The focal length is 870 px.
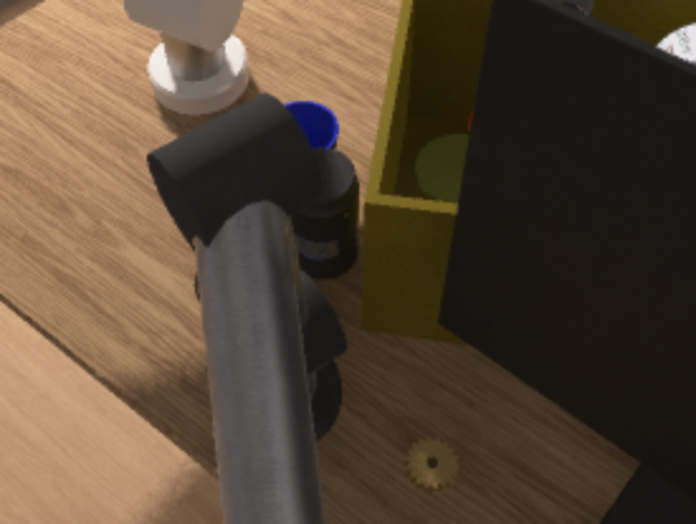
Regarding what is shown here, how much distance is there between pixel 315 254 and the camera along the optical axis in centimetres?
88.1

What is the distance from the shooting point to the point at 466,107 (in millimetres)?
1020

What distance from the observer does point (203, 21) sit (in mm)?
933

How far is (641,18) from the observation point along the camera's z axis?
0.880m

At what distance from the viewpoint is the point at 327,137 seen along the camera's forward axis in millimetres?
955

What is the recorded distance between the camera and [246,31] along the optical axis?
44.51 inches
